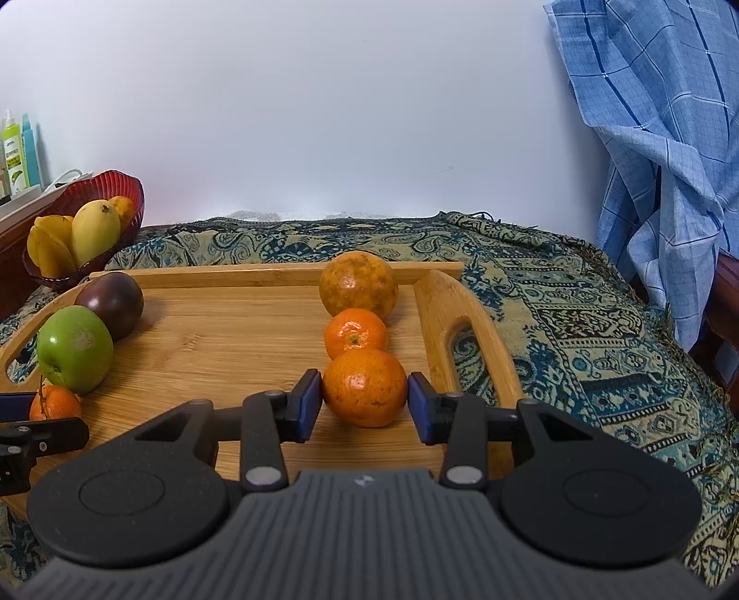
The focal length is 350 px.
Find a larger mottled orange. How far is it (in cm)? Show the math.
Pixel: (358, 280)
Opposite edges: (319, 281), (397, 288)
Size in pixels = √((397 − 319)² + (288 − 281)²) = 78 px
Physical size ≈ 5.1 cm
Distance = focal length × physical size / size in pixels = 350 × 5.1 / 78 = 22.9 cm
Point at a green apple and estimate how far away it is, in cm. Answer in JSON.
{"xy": [75, 342], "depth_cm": 15.2}
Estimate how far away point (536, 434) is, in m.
0.068
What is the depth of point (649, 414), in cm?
16.5
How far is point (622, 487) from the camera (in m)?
0.042
